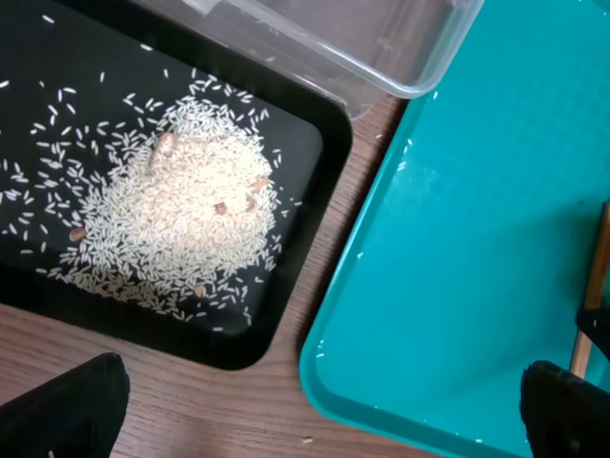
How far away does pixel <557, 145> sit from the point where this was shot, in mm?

343 mm

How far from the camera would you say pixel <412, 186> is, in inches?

12.7 in

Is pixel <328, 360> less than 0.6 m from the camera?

Yes

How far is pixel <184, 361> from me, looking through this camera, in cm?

30.4 cm

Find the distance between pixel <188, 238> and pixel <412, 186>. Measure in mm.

173 mm

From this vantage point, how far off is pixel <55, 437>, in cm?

7.3 cm

